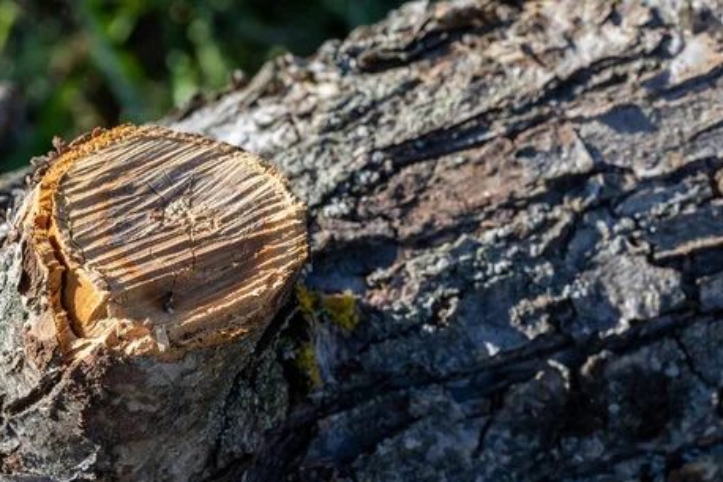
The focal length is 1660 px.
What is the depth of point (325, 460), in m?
0.315
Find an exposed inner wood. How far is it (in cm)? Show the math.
Location: (164, 239)
Edge pixels: (35, 239), (303, 242)
Size in the image = √((303 - 35)² + (242 - 239)²) = 268 px
True size ≈ 4.4 cm
Depth = focal length × true size / size in the image = 1660 × 4.4 / 268 = 27.3 cm
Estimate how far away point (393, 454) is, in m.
0.316
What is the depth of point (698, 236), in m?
0.328
